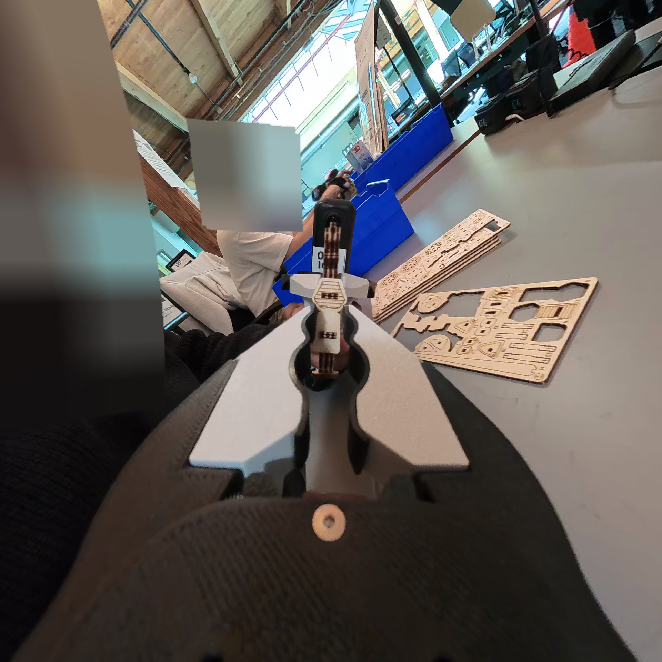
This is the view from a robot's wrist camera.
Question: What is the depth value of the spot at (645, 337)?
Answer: 5.8 inches

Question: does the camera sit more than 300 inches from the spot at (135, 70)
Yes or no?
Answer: no

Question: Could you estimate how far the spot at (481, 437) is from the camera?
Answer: 2.7 inches

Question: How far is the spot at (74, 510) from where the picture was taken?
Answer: 7.5 inches

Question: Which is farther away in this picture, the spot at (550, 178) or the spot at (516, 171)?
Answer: the spot at (516, 171)

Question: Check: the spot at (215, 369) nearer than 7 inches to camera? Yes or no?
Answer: no

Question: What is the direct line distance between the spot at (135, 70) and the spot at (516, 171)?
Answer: 201.8 inches

